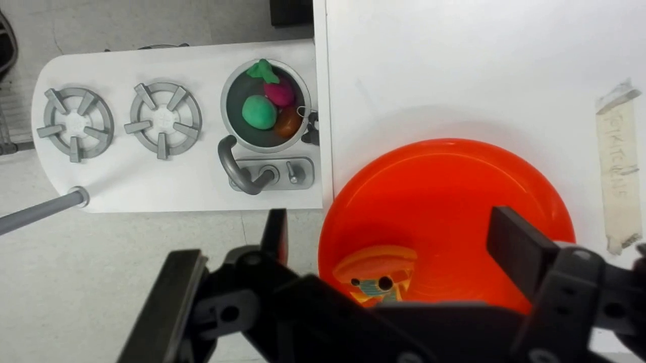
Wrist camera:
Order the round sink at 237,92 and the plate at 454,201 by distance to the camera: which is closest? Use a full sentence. From the camera's viewpoint, the closer of the round sink at 237,92 and the plate at 454,201 is the plate.
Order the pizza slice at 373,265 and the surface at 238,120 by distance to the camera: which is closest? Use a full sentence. From the camera's viewpoint, the closer of the pizza slice at 373,265 and the surface at 238,120 is the pizza slice at 373,265.
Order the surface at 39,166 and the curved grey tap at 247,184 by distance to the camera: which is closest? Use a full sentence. From the camera's viewpoint, the closer of the surface at 39,166 and the curved grey tap at 247,184 is the curved grey tap at 247,184.
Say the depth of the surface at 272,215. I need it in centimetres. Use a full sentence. From the viewpoint of this photo, the surface at 272,215 is 14.9cm away.
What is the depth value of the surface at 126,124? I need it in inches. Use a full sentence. The depth of the surface at 126,124 is 26.4in.
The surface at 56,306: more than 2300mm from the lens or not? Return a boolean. false
